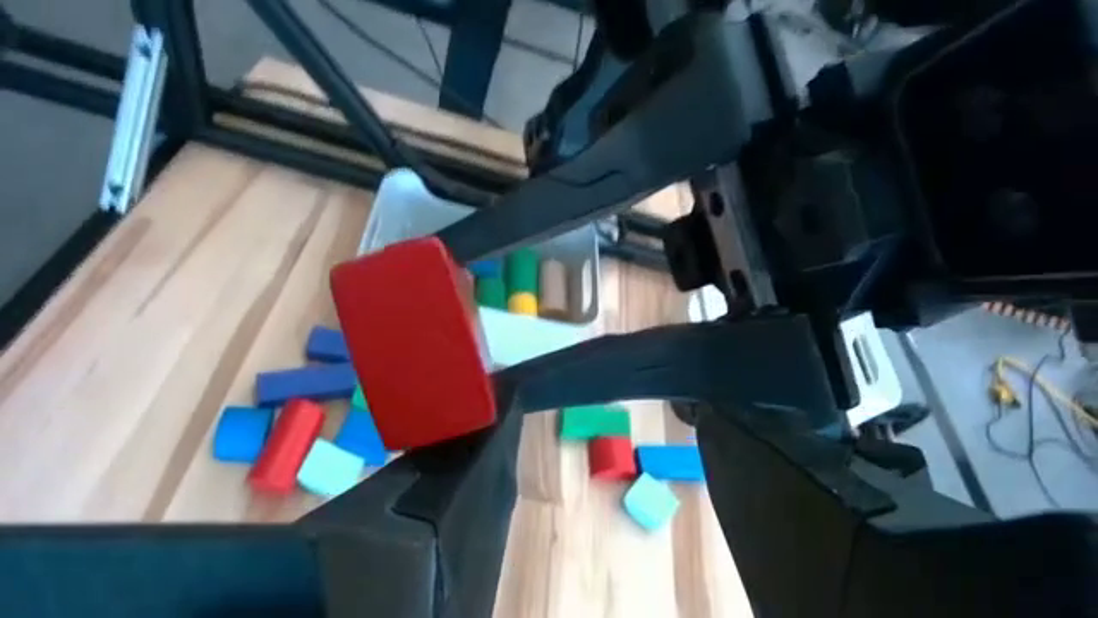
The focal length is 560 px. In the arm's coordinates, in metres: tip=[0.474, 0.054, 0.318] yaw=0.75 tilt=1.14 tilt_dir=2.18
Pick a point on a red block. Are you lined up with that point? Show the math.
Red block: at (402, 290)
Going straight down, the gripper lands: below the picture
Error right in the picture ≈ -0.041 m
Error up in the picture ≈ -0.014 m (measured in the arm's xy plane; from this camera angle, the point appears above the landing spot)
Picture right, in the arm's axes = (cos(yaw), sin(yaw)) = (cos(0.75), sin(0.75)) = (0.732, 0.682)
Picture up, in the arm's axes = (-sin(yaw), cos(yaw)) = (-0.682, 0.732)
Move = error right * picture right + error up * picture up = -0.041 * (0.732, 0.682) + (-0.014) * (-0.682, 0.732) = (-0.020, -0.038) m
Target = tip + move = (0.474, 0.054) + (-0.020, -0.038) = (0.454, 0.016) m
Length of the move = sqrt((-0.020)^2 + (-0.038)^2) = 0.043 m
Lined up (within 0.02 m)? 0.043 >= 0.02, so no
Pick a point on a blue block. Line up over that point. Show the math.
Blue block: at (318, 383)
Going straight down, the gripper lands: below the picture
Error right in the picture ≈ -0.107 m
Error up in the picture ≈ 0.182 m
Picture right, in the arm's axes = (cos(yaw), sin(yaw)) = (cos(0.75), sin(0.75)) = (0.732, 0.682)
Picture up, in the arm's axes = (-sin(yaw), cos(yaw)) = (-0.682, 0.732)
Move = error right * picture right + error up * picture up = -0.107 * (0.732, 0.682) + 0.182 * (-0.682, 0.732) = (-0.202, 0.060) m
Target = tip + move = (0.474, 0.054) + (-0.202, 0.060) = (0.272, 0.114) m
Length of the move = sqrt((-0.202)^2 + 0.060^2) = 0.211 m
Lined up before the move (within 0.02 m)? 0.211 >= 0.02, so no
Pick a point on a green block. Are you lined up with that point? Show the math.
Green block: at (589, 421)
Going straight down, the gripper lands: below the picture
Error right in the picture ≈ 0.109 m
Error up in the picture ≈ 0.196 m
Picture right, in the arm's axes = (cos(yaw), sin(yaw)) = (cos(0.75), sin(0.75)) = (0.732, 0.682)
Picture up, in the arm's axes = (-sin(yaw), cos(yaw)) = (-0.682, 0.732)
Move = error right * picture right + error up * picture up = 0.109 * (0.732, 0.682) + 0.196 * (-0.682, 0.732) = (-0.054, 0.218) m
Target = tip + move = (0.474, 0.054) + (-0.054, 0.218) = (0.420, 0.272) m
Length of the move = sqrt((-0.054)^2 + 0.218^2) = 0.225 m
Lined up (within 0.02 m)? 0.225 >= 0.02, so no
